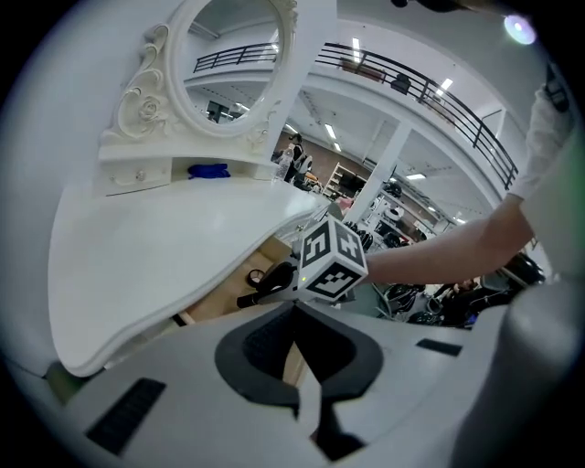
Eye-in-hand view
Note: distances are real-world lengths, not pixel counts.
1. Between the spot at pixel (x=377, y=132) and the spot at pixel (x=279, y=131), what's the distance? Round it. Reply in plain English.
Roughly 133 in in a straight line.
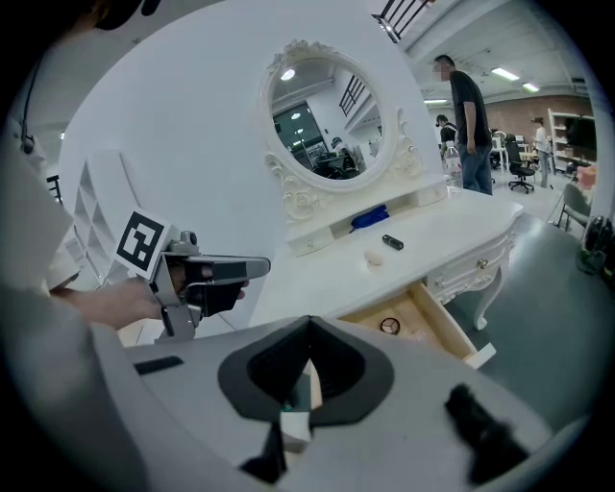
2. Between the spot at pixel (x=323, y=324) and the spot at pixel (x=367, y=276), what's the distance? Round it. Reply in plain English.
Roughly 11 in in a straight line.
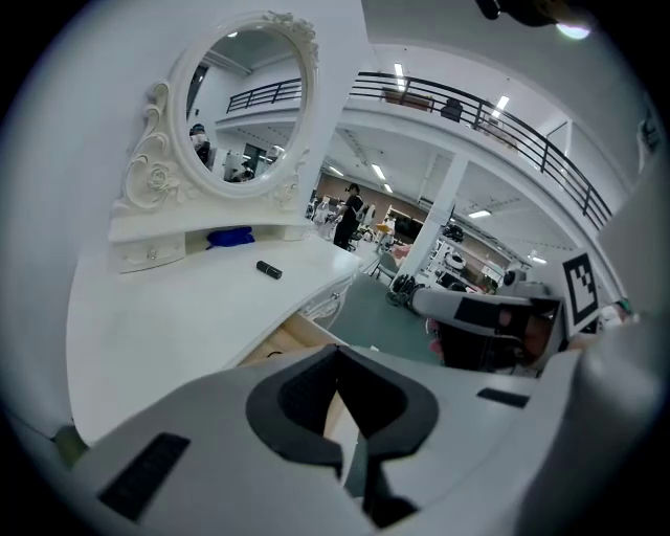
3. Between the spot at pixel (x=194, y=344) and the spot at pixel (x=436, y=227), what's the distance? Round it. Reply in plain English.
Roughly 106 in in a straight line.
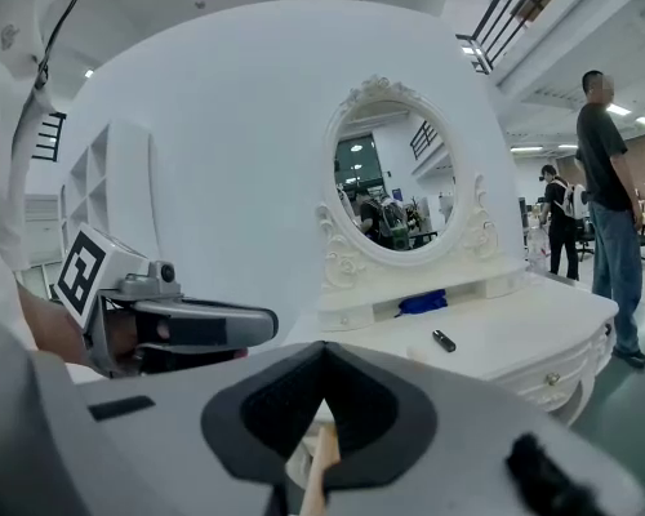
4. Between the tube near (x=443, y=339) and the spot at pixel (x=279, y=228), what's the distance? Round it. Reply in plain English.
Roughly 25 in in a straight line.
